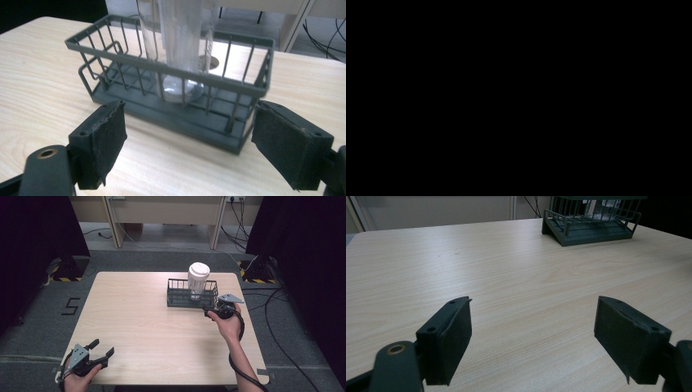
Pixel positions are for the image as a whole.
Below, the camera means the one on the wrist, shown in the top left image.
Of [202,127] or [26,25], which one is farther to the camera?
[26,25]

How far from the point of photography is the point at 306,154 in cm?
6.6

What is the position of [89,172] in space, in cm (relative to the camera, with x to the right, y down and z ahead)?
(-3.2, 2.9, 6.7)

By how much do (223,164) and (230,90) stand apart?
0.102 metres

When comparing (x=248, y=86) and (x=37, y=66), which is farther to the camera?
(x=37, y=66)

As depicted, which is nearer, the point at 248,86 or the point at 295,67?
the point at 248,86

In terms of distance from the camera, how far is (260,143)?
9.2 cm

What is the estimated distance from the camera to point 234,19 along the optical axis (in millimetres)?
2000

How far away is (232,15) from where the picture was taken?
2092 mm

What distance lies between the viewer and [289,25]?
1398 millimetres

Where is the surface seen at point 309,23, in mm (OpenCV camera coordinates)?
(1404, -764, 1804)

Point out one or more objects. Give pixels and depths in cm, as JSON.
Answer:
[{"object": "basket floor", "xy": [181, 115], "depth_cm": 23.8}]

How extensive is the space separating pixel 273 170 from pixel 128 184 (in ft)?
0.539

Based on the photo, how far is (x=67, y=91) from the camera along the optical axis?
30.5 centimetres

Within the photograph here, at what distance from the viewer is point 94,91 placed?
0.909 ft

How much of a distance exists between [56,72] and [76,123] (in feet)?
0.492

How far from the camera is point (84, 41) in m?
0.426

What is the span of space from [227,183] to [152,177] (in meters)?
0.083
